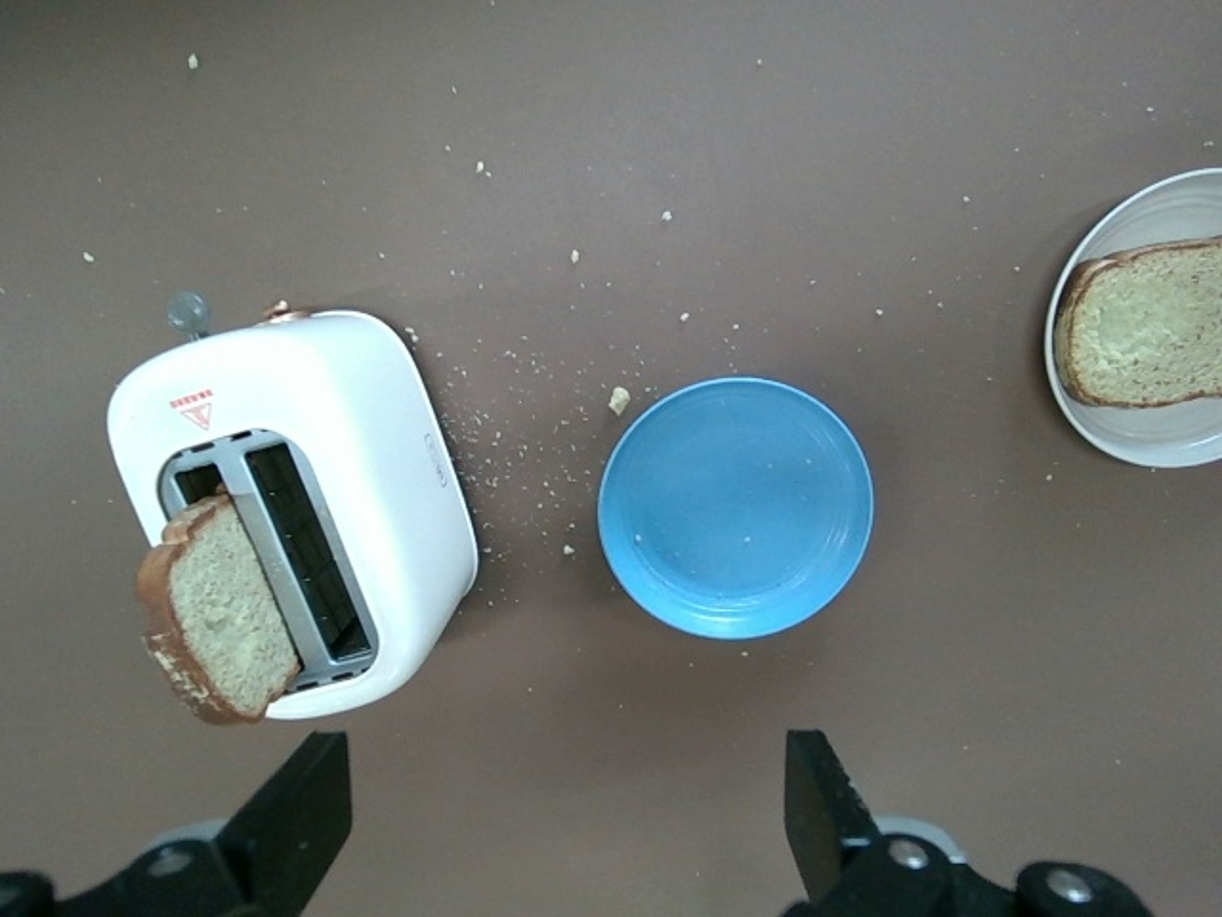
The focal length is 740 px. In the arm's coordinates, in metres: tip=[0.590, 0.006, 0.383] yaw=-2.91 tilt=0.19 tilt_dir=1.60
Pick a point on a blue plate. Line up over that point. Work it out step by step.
Blue plate: pixel (736, 497)
Spot straight below the gripper: (622, 404)
Gap right in the picture ≈ 0.083 m
Gap up in the picture ≈ -0.070 m
Picture right, in the arm's axes = (cos(yaw), sin(yaw)) = (cos(-2.91), sin(-2.91)) = (-0.973, -0.230)
Picture up, in the arm's axes = (-sin(yaw), cos(yaw)) = (0.230, -0.973)
Move = gap right × picture right + gap up × picture up = 0.083 × (-0.973, -0.230) + (-0.070) × (0.230, -0.973) = (-0.097, 0.049) m
New position = tip + move = (0.590, 0.006) + (-0.097, 0.049) = (0.493, 0.055) m
Distance to move = √((-0.097)² + 0.049²) = 0.109 m
Lined up before the move (within 0.02 m)? 0.109 ≥ 0.02, so no
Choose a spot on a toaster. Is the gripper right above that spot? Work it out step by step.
Toaster: pixel (298, 411)
Spot straight below the gripper: (622, 404)
Gap right in the picture ≈ -0.161 m
Gap up in the picture ≈ 0.031 m
Picture right, in the arm's axes = (cos(yaw), sin(yaw)) = (cos(-2.91), sin(-2.91)) = (-0.973, -0.230)
Picture up, in the arm's axes = (-sin(yaw), cos(yaw)) = (0.230, -0.973)
Move = gap right × picture right + gap up × picture up = -0.161 × (-0.973, -0.230) + 0.031 × (0.230, -0.973) = (0.164, 0.007) m
New position = tip + move = (0.590, 0.006) + (0.164, 0.007) = (0.754, 0.013) m
Distance to move = √(0.164² + 0.007²) = 0.164 m
Lined up (within 0.02 m)? 0.164 ≥ 0.02, so no
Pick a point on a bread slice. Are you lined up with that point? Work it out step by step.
Bread slice: pixel (218, 639)
Spot straight below the gripper: (622, 404)
Gap right in the picture ≈ -0.193 m
Gap up in the picture ≈ -0.072 m
Picture right, in the arm's axes = (cos(yaw), sin(yaw)) = (cos(-2.91), sin(-2.91)) = (-0.973, -0.230)
Picture up, in the arm's axes = (-sin(yaw), cos(yaw)) = (0.230, -0.973)
Move = gap right × picture right + gap up × picture up = -0.193 × (-0.973, -0.230) + (-0.072) × (0.230, -0.973) = (0.171, 0.114) m
New position = tip + move = (0.590, 0.006) + (0.171, 0.114) = (0.761, 0.120) m
Distance to move = √(0.171² + 0.114²) = 0.206 m
Lined up (within 0.02 m)? 0.206 ≥ 0.02, so no
